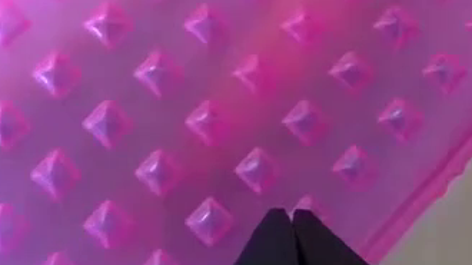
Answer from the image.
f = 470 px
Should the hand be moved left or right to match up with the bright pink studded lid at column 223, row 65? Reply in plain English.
Horizontally, the bright pink studded lid at column 223, row 65 is offset from the gripper to the left.

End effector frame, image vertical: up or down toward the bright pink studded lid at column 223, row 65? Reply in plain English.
In my own camera frame, to point at the bright pink studded lid at column 223, row 65 I have to go up.

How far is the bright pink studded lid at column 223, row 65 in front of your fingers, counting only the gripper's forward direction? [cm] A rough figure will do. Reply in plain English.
The forward offset of the bright pink studded lid at column 223, row 65 from the gripper's fingertips along the gripper's axis is 2 cm.

